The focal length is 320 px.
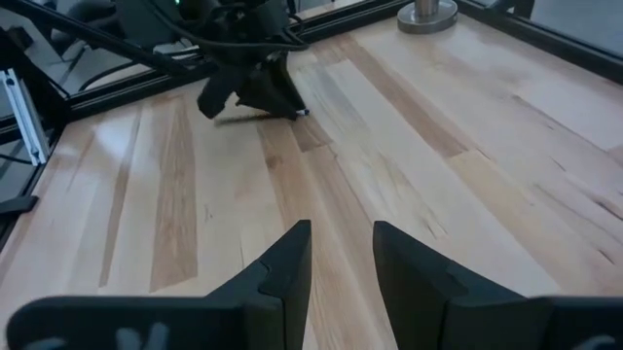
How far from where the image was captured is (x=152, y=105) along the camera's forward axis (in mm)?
526

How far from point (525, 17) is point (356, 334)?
52.6 centimetres

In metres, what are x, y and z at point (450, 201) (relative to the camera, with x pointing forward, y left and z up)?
(0.283, -0.124, -0.022)

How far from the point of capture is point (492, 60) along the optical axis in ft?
1.396

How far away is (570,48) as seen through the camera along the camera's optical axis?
0.390m

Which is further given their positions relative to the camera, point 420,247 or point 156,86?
point 156,86

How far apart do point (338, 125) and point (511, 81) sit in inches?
8.69

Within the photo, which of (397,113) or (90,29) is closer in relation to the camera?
(397,113)

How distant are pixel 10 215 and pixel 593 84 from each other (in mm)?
712

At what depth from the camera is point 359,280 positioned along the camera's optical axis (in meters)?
0.249

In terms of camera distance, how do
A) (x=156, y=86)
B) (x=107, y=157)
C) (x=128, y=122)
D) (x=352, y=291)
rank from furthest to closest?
(x=156, y=86), (x=128, y=122), (x=107, y=157), (x=352, y=291)

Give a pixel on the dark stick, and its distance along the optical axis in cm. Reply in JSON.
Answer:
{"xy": [256, 116], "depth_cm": 44.0}

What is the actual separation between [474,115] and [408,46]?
0.198 meters

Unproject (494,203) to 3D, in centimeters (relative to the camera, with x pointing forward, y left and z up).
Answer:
(27.2, -15.9, -2.3)

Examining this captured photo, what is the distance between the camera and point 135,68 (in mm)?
612

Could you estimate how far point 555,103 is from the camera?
1.128ft

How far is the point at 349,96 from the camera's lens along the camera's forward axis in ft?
1.412

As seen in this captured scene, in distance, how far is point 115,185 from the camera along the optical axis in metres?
0.395
